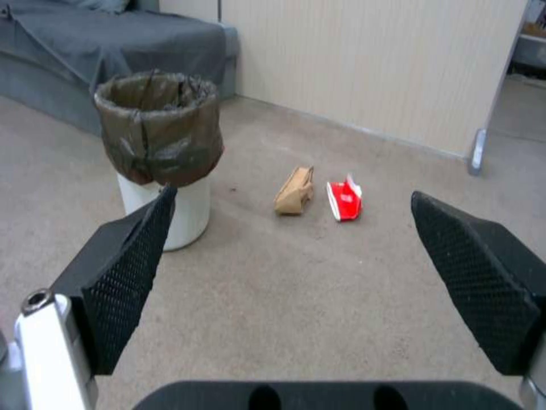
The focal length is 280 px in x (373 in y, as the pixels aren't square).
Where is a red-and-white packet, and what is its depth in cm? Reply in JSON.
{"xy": [344, 194], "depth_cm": 87.3}
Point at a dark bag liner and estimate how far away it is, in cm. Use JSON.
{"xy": [162, 135], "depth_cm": 51.8}
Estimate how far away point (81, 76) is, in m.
0.916
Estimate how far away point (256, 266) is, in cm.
64.3
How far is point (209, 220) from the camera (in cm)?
75.8
